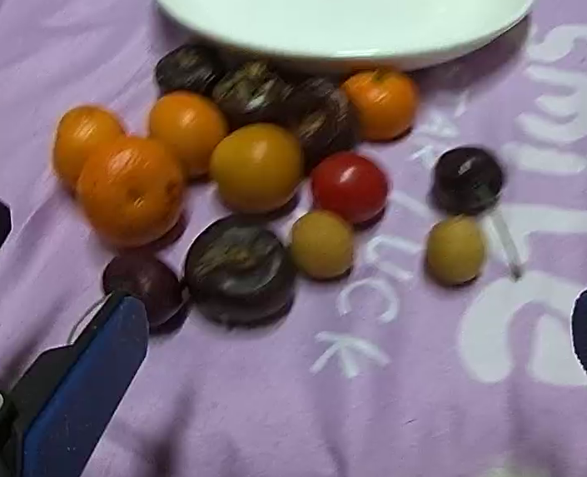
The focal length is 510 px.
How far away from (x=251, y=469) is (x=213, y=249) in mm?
79

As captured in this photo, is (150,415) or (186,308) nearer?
(150,415)

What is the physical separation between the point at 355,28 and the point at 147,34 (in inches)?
5.31

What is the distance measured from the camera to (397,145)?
23.5 centimetres

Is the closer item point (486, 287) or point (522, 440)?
point (522, 440)

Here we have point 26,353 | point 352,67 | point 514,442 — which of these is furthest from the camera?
point 352,67

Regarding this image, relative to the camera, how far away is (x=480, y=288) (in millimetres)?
190

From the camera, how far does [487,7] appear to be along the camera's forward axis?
0.923 feet

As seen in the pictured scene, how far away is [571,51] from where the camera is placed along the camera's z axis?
0.266m

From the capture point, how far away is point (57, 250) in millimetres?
213

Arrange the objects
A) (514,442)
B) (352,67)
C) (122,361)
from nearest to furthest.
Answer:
1. (122,361)
2. (514,442)
3. (352,67)

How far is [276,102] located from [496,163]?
0.104 m

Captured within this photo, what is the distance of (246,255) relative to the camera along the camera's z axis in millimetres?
183

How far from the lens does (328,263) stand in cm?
19.0

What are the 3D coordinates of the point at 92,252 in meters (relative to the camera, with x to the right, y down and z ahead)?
(-0.088, 0.009, 0.213)

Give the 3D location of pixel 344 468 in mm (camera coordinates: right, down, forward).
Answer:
(14, 74, 152)

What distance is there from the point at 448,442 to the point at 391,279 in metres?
0.069

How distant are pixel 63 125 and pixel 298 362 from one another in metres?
0.147

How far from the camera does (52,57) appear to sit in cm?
29.7

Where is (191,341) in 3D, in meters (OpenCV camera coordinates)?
(-0.038, 0.039, 0.187)

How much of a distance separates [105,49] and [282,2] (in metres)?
0.120

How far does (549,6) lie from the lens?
29.7 cm

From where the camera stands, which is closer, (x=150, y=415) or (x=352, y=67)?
(x=150, y=415)
